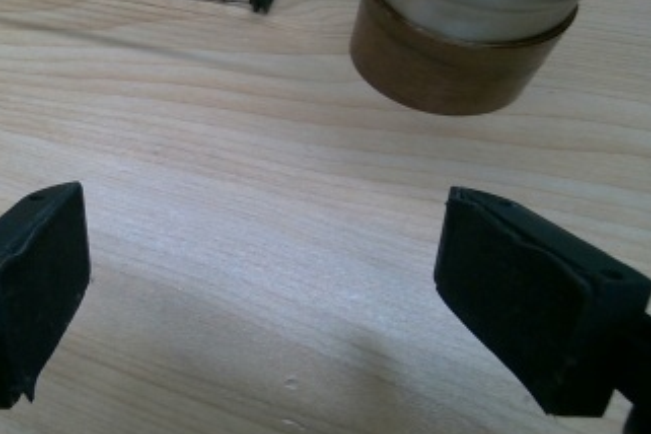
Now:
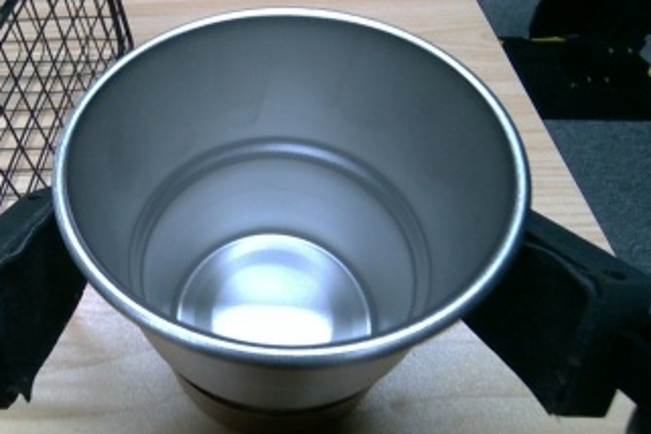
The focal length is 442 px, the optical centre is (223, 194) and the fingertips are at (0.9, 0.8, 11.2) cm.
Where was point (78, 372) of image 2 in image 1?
[279, 56]
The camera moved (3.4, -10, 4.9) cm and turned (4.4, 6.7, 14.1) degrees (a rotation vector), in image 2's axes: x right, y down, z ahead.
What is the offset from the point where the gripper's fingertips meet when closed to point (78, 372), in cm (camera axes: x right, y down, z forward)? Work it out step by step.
Same point in image 1: (279, 56)
Lens distortion: small
Corrected for the turn = (279, 56) rotated by (-4.4, -6.7, -14.1) degrees = (197, 90)
Parallax in y = 90 - 372 = -282 px
Pixels from centre = 90 - 194 = -104 px
Depth = (focal length * move down - pixels from centre * move ahead) / parallax = (442 * (-10) - (-104) * 4.9) / (-282) = (-4420 - (-509.6)) / (-282) = -3910.4 / (-282) = 13.9 cm
Right of the camera = (x - centre x) * depth / focal length = (78 - 223) * 13.9 / 442 = -4.6 cm
Down from the camera = (y - centre y) * depth / focal length = (372 - 194) * 13.9 / 442 = 5.6 cm
From the fingertips = (right, down, depth) - fingertips = (-4.6, 5.6, 13.9) - (0.9, 0.8, 11.2) = (-5.5, 4.8, 2.7) cm
If I closed now, would that point be between the fingertips? no
